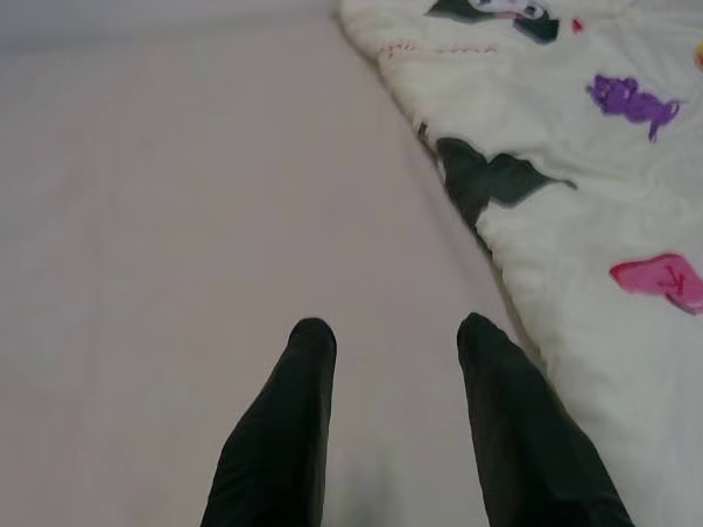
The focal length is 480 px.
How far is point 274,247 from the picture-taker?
480 mm

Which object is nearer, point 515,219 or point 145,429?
point 145,429

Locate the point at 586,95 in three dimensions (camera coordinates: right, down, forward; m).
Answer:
(0.279, -0.200, 0.549)

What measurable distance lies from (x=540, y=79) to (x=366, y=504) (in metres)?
0.504

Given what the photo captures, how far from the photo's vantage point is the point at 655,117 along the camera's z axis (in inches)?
20.83

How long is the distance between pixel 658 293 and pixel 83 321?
1.604ft

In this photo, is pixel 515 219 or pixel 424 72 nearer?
pixel 515 219

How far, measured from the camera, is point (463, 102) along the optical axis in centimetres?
52.6

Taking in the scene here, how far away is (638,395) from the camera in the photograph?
1.017 ft

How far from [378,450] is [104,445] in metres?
0.209

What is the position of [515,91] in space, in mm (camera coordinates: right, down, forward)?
(190, -198, 537)

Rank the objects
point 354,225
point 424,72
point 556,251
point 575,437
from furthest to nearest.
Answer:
point 424,72 → point 354,225 → point 556,251 → point 575,437

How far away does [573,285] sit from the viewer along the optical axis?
37.1 centimetres

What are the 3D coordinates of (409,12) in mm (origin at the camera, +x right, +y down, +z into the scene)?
(85, -364, 675)

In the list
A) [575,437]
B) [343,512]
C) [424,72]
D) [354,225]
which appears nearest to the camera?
[575,437]

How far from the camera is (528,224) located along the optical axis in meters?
0.425

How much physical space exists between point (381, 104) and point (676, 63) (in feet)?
1.259

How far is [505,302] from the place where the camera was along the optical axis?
1.412 ft

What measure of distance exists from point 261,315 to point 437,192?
0.764 ft

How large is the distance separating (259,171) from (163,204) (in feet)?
0.369

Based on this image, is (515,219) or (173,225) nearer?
(515,219)

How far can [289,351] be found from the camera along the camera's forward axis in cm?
9.1

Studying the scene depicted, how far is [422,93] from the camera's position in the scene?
22.03 inches
